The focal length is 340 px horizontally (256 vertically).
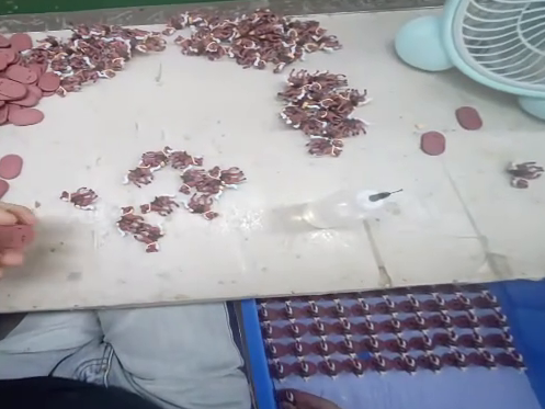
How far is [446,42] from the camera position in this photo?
1.252 feet

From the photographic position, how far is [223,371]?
387 millimetres

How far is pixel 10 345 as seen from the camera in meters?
0.358

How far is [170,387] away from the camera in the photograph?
358 mm

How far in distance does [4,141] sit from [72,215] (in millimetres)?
133

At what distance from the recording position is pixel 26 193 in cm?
29.1

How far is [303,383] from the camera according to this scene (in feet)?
1.750

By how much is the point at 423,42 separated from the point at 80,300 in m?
0.474

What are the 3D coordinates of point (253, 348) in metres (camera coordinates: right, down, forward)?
(-0.028, 0.235, 0.448)

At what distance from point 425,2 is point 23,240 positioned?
551 mm

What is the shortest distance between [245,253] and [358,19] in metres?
0.379

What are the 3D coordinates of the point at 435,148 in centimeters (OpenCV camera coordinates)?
(15.7, -7.8, 40.2)

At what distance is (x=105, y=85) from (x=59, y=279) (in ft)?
0.888

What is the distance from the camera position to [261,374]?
44.0 centimetres

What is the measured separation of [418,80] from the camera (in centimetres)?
41.6

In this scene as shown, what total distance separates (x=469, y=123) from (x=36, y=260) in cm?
47.4

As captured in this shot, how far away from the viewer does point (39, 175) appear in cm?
29.6

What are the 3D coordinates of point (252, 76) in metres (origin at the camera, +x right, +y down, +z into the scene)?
(-0.023, -0.187, 0.374)
